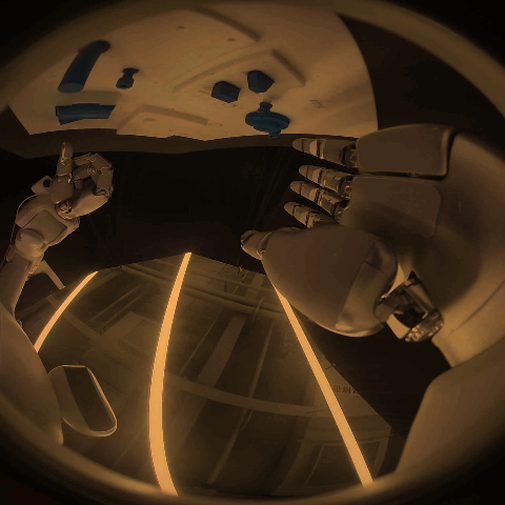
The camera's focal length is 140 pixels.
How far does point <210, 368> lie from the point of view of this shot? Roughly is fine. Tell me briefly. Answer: I'd estimate 5 ft.
